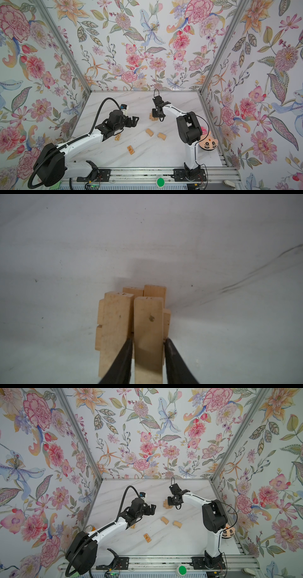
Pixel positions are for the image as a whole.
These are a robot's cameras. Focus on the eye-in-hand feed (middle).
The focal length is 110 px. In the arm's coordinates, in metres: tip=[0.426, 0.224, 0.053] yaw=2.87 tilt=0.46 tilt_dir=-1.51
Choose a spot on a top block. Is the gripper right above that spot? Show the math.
Top block: pixel (148, 318)
Going straight down, the gripper lands at: (146, 345)
Gap right in the picture ≈ 0.002 m
Gap up in the picture ≈ 0.023 m
Picture right, in the arm's axes = (cos(yaw), sin(yaw)) = (cos(2.87), sin(2.87)) = (-0.963, 0.268)
Picture up, in the arm's axes = (-sin(yaw), cos(yaw)) = (-0.268, -0.963)
Move = gap right * picture right + gap up * picture up = 0.002 * (-0.963, 0.268) + 0.023 * (-0.268, -0.963) = (-0.008, -0.022) m
New position = tip + move = (0.426, 0.224) + (-0.008, -0.022) = (0.418, 0.202) m
Length of the move = sqrt((-0.008)^2 + (-0.022)^2) = 0.023 m
Lined up (within 0.02 m)? 0.023 >= 0.02, so no
